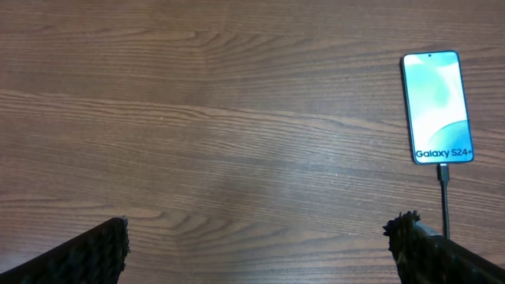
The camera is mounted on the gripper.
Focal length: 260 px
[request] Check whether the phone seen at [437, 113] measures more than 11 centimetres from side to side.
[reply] No
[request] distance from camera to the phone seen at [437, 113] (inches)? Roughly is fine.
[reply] 14 inches
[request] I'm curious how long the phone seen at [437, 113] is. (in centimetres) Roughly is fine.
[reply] 16 centimetres
